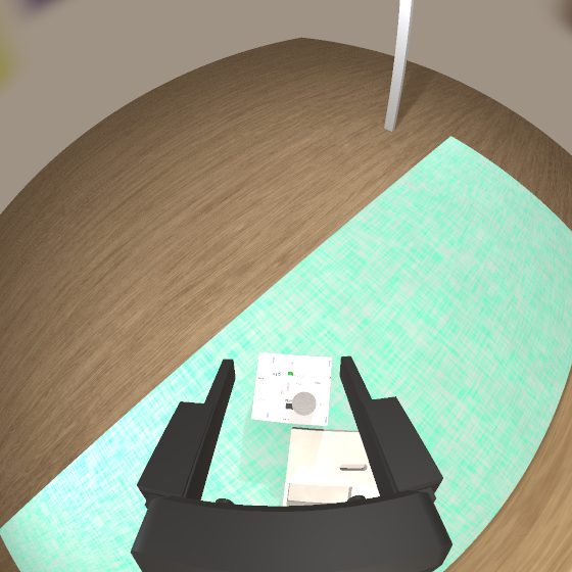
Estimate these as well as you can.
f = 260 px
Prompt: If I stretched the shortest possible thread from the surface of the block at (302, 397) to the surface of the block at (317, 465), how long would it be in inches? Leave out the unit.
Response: 0.4

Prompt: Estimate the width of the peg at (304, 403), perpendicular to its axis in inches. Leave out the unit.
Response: 1.1

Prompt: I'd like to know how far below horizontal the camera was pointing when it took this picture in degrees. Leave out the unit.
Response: 63

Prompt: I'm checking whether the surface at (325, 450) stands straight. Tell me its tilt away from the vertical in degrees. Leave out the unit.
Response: 90

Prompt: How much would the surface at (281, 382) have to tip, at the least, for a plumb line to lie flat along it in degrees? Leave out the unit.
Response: 90

